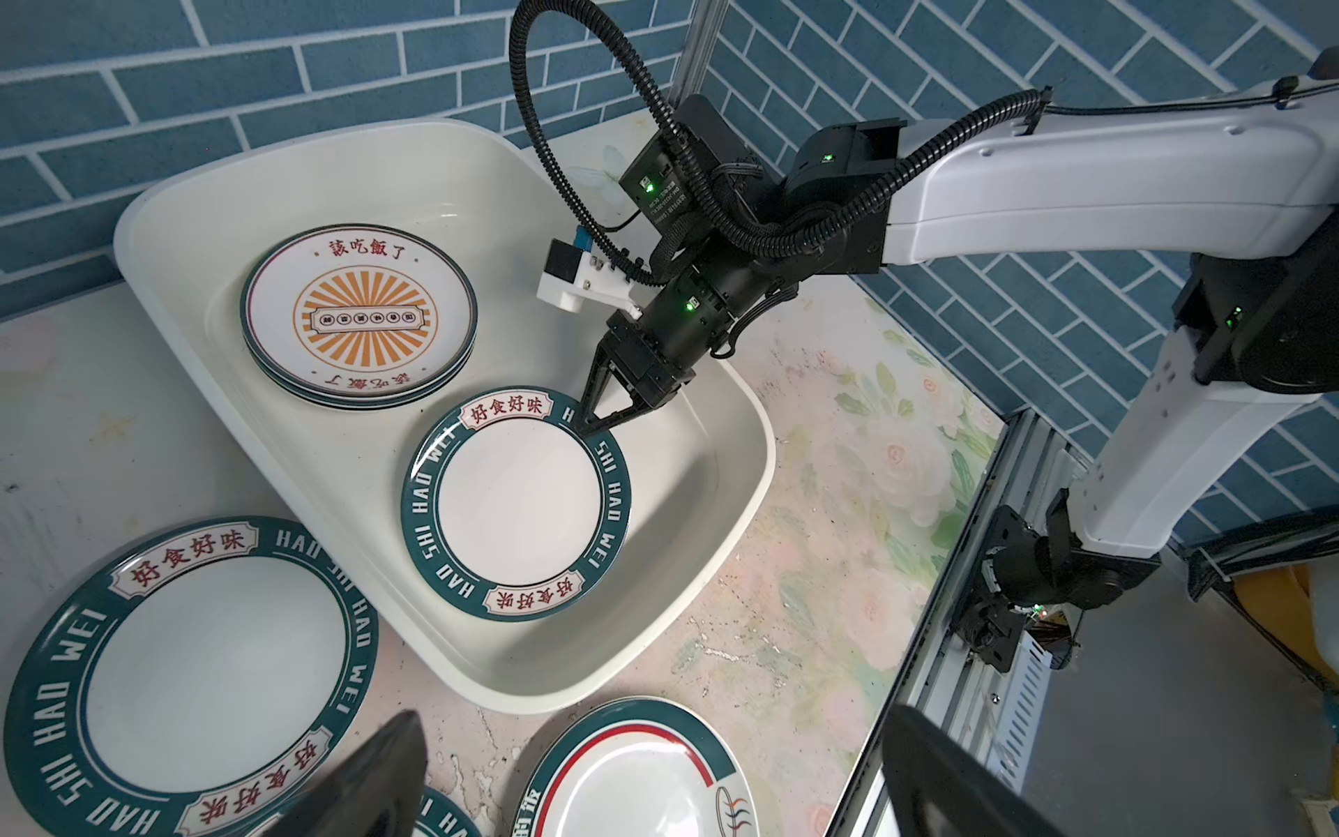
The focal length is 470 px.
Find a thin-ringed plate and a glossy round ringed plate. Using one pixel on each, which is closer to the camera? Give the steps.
Thin-ringed plate: at (639, 771), depth ≈ 35.8 cm
Glossy round ringed plate: at (518, 495), depth ≈ 40.6 cm
Depths: 35.8 < 40.6
Closer: thin-ringed plate
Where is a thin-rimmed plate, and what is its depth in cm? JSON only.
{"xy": [360, 315], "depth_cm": 41.9}
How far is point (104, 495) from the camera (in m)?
0.326
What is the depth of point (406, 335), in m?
0.424
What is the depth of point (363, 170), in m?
0.428
